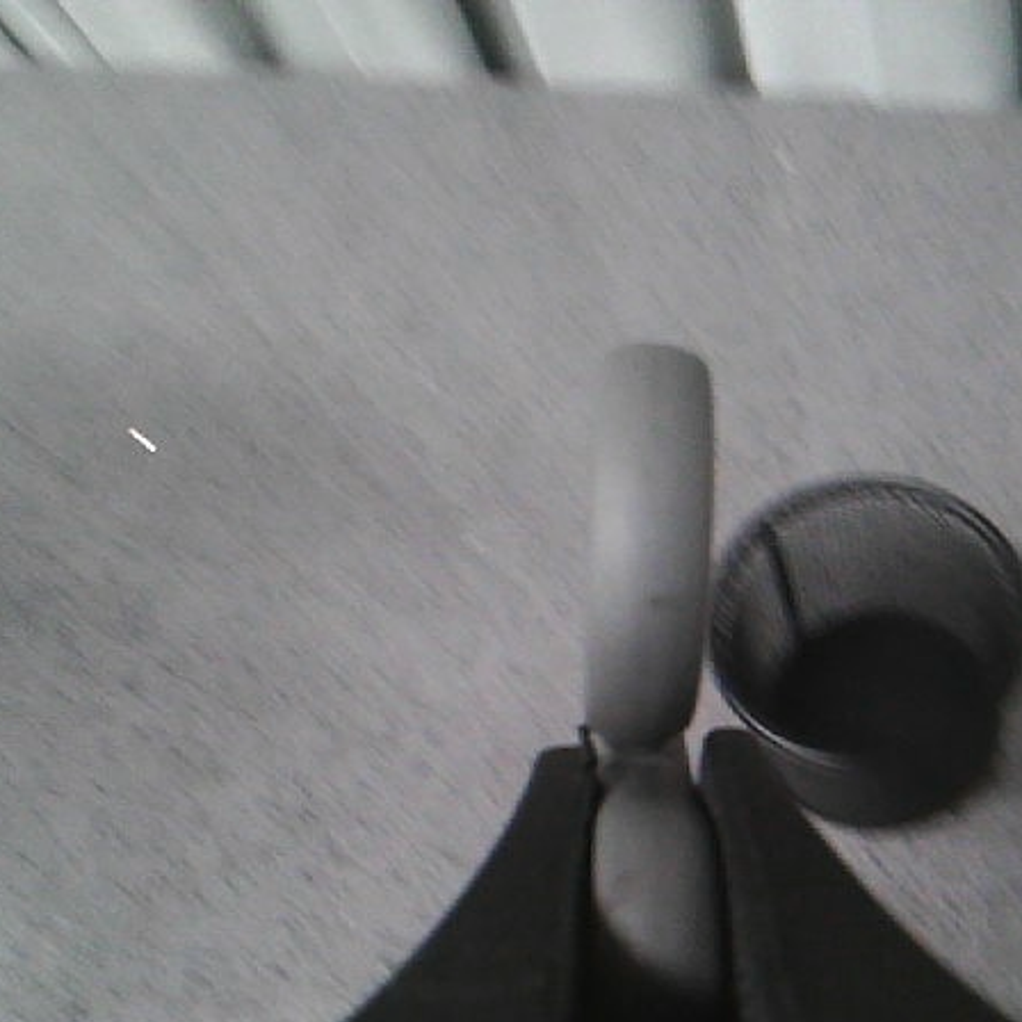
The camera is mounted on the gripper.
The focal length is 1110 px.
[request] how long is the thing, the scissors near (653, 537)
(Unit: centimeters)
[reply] 3.6 centimetres.
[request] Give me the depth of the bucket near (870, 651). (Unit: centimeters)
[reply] 40.0 centimetres.
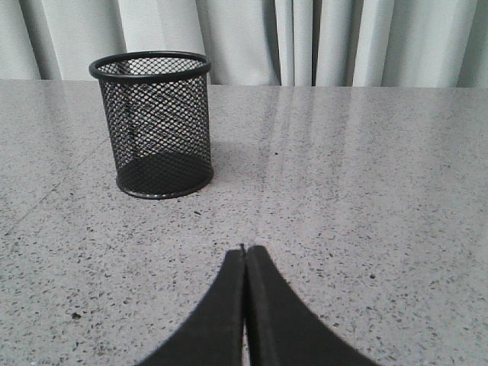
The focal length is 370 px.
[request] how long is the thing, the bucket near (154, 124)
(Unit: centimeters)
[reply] 12.7 centimetres.
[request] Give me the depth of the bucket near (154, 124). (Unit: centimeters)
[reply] 26.5 centimetres.
